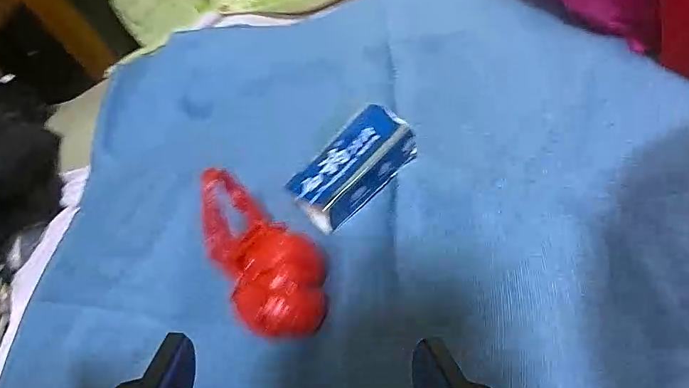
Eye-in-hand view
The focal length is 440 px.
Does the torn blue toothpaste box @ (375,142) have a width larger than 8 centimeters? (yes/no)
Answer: no
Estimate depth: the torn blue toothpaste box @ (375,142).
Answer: 27.1 centimeters
